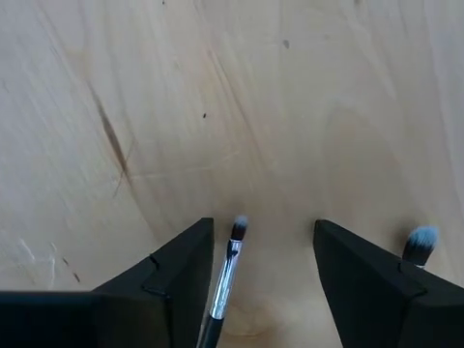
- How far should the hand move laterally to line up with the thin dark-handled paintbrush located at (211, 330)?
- Left 1.9 cm
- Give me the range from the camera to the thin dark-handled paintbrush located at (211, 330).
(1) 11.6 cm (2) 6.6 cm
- 1
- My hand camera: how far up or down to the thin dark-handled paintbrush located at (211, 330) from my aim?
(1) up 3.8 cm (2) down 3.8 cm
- 2
